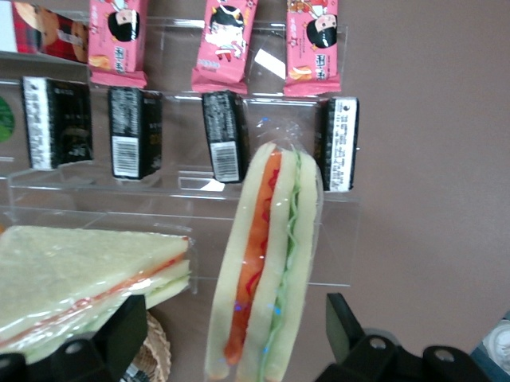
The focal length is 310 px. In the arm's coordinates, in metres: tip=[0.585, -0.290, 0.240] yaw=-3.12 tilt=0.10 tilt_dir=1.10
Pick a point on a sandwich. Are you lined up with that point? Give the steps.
Sandwich: pixel (266, 263)
Spot straight below the gripper: (244, 270)
Gap right in the image: about 0.013 m
Gap up in the image: about 0.004 m
Image right, in the arm's axes = (cos(yaw), sin(yaw)) = (cos(-3.12), sin(-3.12)) = (-1.000, -0.022)
Image up, in the arm's axes = (-sin(yaw), cos(yaw)) = (0.022, -1.000)
Move = gap right * image right + gap up * image up = 0.013 * (-1.000, -0.022) + 0.004 * (0.022, -1.000) = (-0.013, -0.004) m
New position = tip + move = (0.585, -0.290) + (-0.013, -0.004) = (0.572, -0.294) m
Distance to move = sqrt((-0.013)^2 + (-0.004)^2) = 0.014 m
Lined up (within 0.02 m)? 0.014 < 0.02, so yes
